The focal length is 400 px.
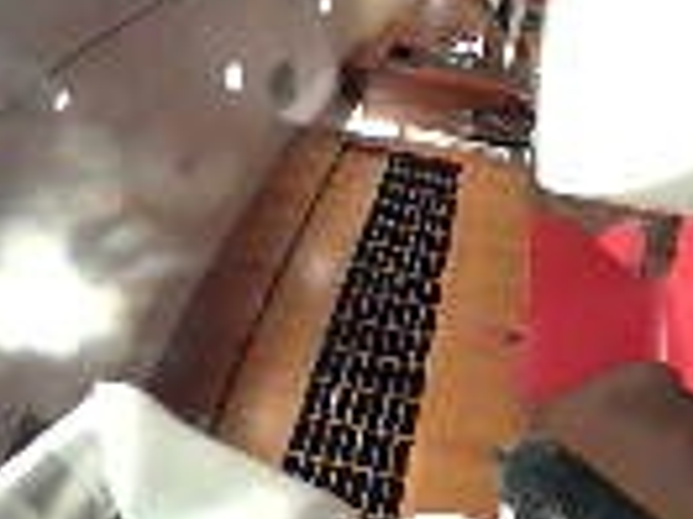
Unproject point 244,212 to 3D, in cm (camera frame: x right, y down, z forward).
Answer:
(-102.2, -47.8, 400.3)

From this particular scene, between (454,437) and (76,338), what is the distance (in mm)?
2638

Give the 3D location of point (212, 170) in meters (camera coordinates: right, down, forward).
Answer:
(-1.154, -0.773, 3.404)

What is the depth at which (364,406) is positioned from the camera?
283.2 centimetres

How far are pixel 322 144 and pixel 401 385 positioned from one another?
3.051 metres

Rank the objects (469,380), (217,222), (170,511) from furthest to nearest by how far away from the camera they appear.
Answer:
(217,222), (469,380), (170,511)

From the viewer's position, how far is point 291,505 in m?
0.216

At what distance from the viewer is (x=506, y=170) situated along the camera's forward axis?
440.2 cm

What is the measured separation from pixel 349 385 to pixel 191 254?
172.5 cm

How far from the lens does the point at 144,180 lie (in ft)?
8.845

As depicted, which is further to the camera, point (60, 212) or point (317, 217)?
point (317, 217)

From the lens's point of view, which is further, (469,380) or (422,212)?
(422,212)

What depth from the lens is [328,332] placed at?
322.4cm

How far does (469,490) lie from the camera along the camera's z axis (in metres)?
2.315

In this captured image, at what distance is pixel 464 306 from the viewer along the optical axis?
3.244 m

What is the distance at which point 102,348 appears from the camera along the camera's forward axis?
8.419ft

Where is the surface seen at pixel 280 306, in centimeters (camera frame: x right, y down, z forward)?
(-55.7, 38.8, 336.1)

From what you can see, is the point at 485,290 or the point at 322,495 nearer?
the point at 322,495

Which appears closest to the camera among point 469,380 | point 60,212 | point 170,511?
point 170,511

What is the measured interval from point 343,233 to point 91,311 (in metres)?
2.256

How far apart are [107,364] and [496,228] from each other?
3583mm

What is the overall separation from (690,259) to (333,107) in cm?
510.2

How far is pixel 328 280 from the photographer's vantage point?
3510 millimetres
